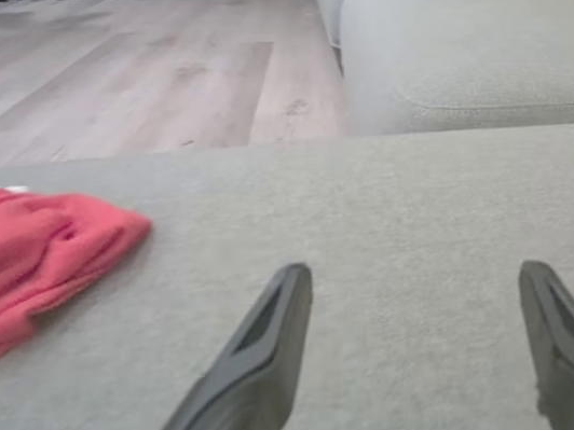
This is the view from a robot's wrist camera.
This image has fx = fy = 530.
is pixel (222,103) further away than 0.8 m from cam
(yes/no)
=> Yes.
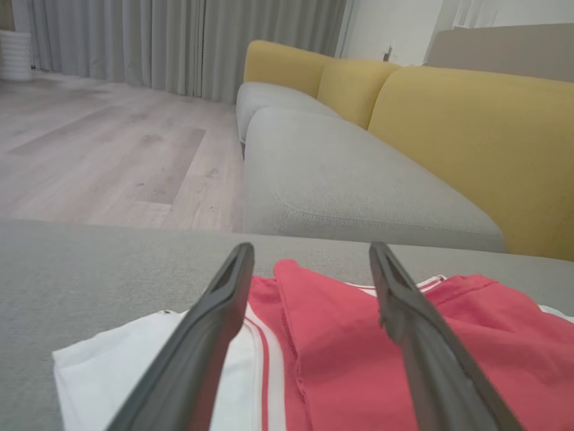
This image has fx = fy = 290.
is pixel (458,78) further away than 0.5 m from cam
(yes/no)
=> Yes.
